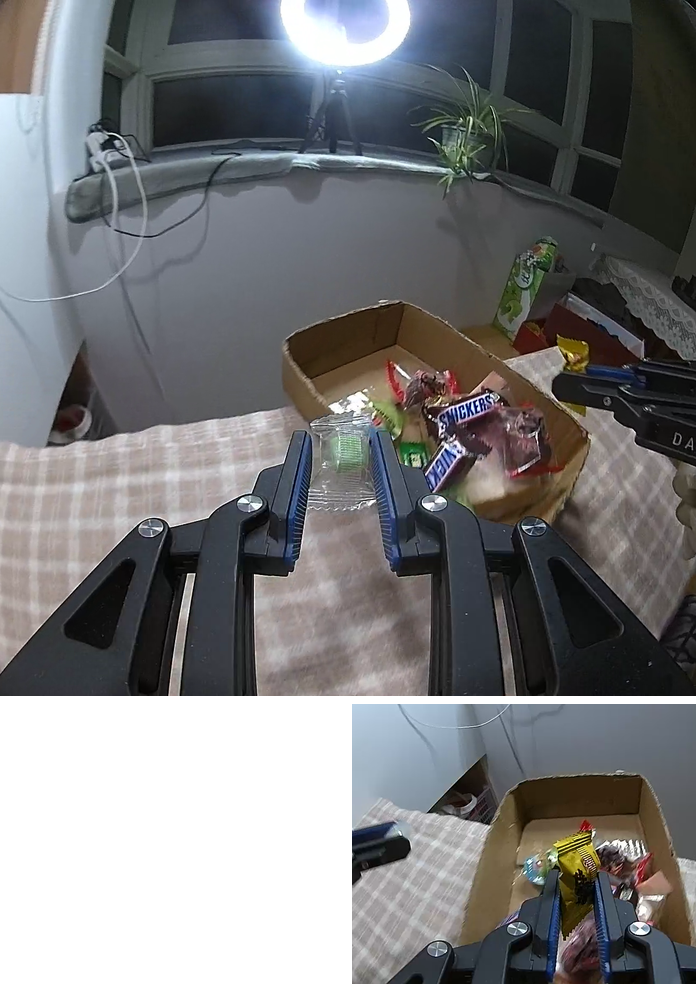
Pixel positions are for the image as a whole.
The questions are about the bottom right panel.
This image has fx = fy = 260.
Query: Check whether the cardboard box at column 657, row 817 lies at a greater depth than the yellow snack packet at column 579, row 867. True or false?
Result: True.
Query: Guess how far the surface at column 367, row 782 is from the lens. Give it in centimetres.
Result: It's roughly 47.6 centimetres from the lens.
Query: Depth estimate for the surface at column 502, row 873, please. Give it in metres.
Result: Estimated at 0.267 metres.
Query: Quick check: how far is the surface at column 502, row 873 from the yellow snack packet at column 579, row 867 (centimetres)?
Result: About 16.6 centimetres, straight-line.
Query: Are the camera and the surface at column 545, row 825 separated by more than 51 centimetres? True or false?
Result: False.
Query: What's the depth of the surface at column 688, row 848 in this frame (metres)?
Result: 0.674 metres, roughly.
